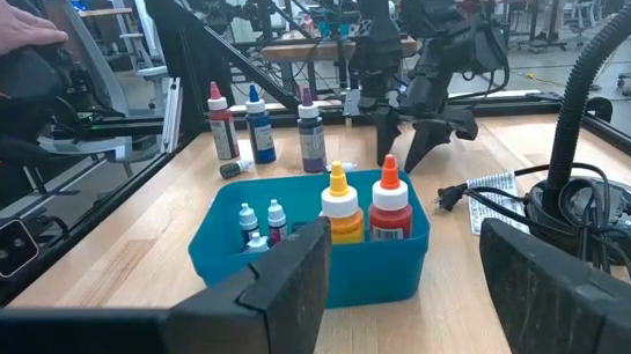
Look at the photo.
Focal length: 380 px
Tell me the move, in the camera's own directions (left/right, up/down, forward/back), that brings the cap at x=339, y=199 to where the red-capped bottle at x=390, y=209 is. Answer in m.
right by 0.037; down by 0.008; forward by 0.006
For moving the teal tray at x=375, y=267 to the red-capped bottle at x=390, y=209, state the direction in the image: up or down.
up
Compared with 0.05 m, is the red-capped bottle at x=390, y=209 narrower? (Y/N)
Y
